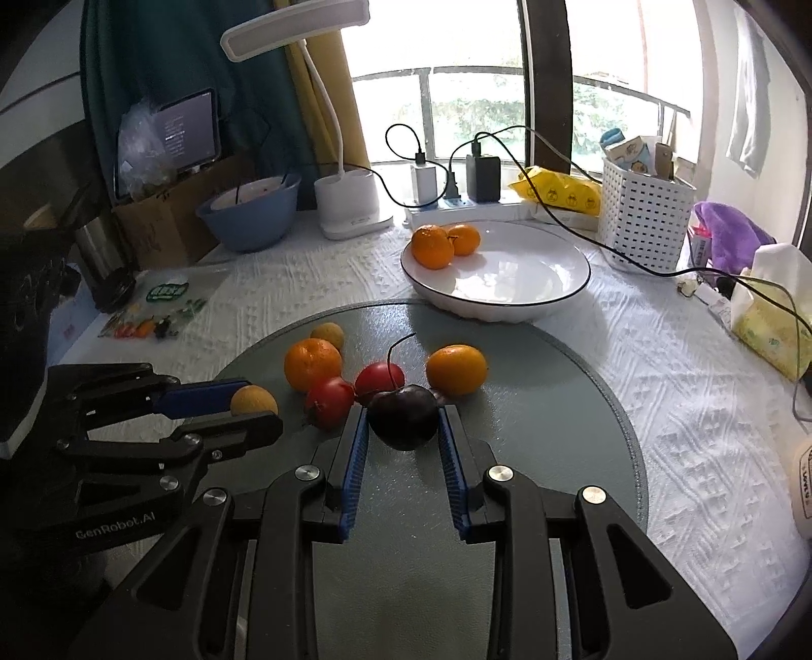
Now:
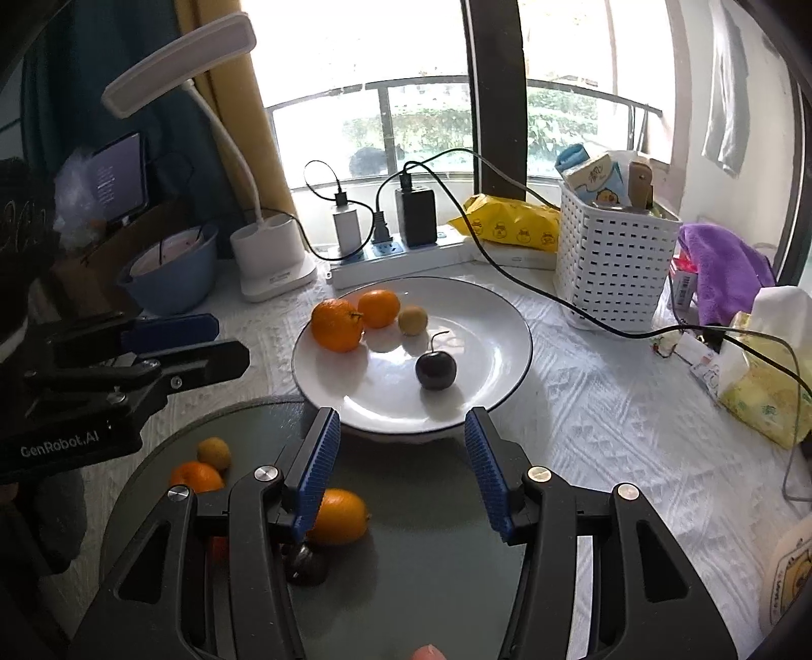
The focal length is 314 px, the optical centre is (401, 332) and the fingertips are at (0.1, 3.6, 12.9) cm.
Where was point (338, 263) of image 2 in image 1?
[417, 210]
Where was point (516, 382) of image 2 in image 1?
[578, 288]
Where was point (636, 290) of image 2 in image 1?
[662, 241]
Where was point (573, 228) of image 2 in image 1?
[613, 190]
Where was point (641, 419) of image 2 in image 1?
[672, 331]
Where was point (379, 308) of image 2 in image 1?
[465, 238]
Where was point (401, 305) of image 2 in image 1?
[481, 239]
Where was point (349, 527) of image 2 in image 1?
[475, 371]
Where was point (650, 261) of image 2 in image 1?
[672, 218]
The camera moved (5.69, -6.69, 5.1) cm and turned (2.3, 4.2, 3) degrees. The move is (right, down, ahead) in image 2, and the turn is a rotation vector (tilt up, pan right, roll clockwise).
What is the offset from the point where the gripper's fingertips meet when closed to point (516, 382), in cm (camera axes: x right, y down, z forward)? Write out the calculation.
Match in image 1: (578, 288)
Lens distortion: too large to triangulate
Depth by eye ≈ 17.9 cm
Right of the camera ≈ 6.9 cm
Down from the camera ≈ 3.0 cm
From the fingertips = (right, down, depth) − fingertips = (6.9, 3.0, 17.9) − (0.1, 3.6, 12.9) = (6.8, -0.6, 5.0) cm
Would closing now pinch that exact spot? no
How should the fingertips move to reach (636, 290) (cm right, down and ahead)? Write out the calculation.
Match in image 1: (662, 241)
Lens distortion: too large to triangulate
Depth by eye ≈ 21.3 cm
Right of the camera ≈ 20.2 cm
Down from the camera ≈ -3.7 cm
From the fingertips = (right, down, depth) − fingertips = (20.2, -3.7, 21.3) − (0.1, 3.6, 12.9) = (20.1, -7.3, 8.4) cm
Would closing now pinch that exact spot? no
